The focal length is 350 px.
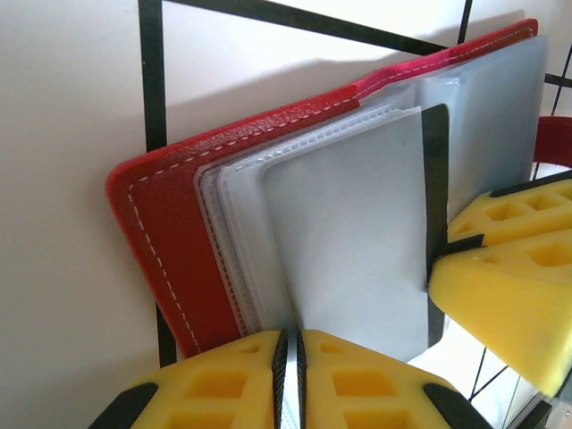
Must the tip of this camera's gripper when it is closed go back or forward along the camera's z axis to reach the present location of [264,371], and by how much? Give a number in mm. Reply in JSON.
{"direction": "back", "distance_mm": 26}

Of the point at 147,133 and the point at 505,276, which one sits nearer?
the point at 147,133

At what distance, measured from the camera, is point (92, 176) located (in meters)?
0.062

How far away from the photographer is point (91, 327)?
0.069 meters

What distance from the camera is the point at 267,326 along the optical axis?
0.286 ft

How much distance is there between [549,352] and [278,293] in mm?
70

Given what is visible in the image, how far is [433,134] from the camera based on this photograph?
9.1 cm

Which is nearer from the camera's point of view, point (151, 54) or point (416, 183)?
point (151, 54)

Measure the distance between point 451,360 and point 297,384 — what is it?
0.446 ft

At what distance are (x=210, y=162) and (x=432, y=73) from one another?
0.070 meters

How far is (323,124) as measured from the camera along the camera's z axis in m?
0.080

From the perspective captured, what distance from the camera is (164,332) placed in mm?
80

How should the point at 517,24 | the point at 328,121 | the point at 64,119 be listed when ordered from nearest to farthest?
the point at 64,119 → the point at 328,121 → the point at 517,24

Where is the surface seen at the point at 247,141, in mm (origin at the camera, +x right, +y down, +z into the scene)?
(-8, -15, 73)

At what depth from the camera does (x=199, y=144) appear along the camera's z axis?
0.068m

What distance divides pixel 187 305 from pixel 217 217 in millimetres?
20

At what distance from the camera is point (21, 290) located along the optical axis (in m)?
0.060

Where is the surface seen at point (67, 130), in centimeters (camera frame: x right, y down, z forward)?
(-3.6, -1.4, 5.8)

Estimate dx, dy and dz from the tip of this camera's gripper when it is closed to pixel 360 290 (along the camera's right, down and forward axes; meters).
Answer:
(0.020, -0.014, 0.003)

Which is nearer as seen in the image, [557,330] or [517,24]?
[557,330]

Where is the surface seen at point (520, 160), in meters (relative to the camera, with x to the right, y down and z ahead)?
(0.092, -0.022, 0.136)

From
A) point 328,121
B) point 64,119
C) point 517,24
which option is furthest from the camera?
point 517,24

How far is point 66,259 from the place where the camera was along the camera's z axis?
63mm

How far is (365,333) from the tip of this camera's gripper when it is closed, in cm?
2.5

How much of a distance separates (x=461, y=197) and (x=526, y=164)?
42 mm

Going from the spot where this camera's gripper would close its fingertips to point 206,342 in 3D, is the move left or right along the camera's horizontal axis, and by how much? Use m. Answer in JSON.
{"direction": "left", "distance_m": 0.019}
